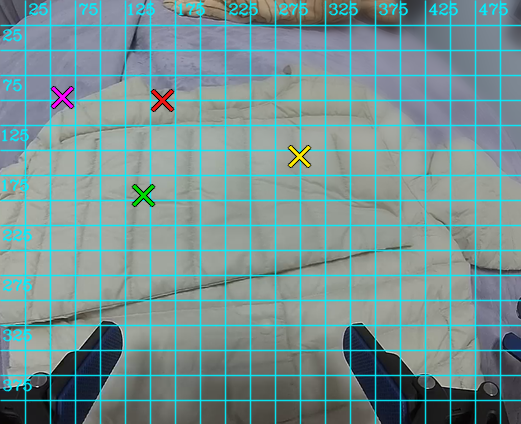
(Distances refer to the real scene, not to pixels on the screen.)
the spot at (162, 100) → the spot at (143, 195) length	0.12 metres.
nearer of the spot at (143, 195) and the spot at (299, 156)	The spot at (143, 195).
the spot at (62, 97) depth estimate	0.26 metres.
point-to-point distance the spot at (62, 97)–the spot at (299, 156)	0.31 metres.
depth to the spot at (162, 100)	0.24 metres.
